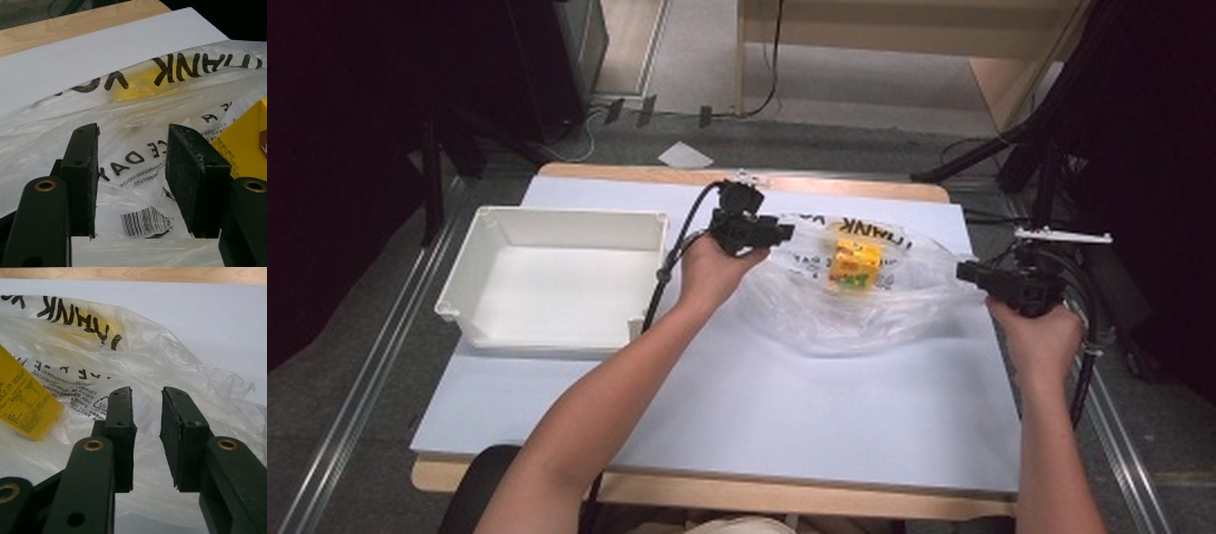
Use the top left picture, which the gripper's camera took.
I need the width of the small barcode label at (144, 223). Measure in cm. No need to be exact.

2

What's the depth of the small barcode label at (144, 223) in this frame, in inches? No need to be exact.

7

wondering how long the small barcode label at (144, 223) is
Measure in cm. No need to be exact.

4

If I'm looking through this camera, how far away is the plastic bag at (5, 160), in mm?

190

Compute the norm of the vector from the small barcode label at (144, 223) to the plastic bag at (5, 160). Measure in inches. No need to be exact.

4

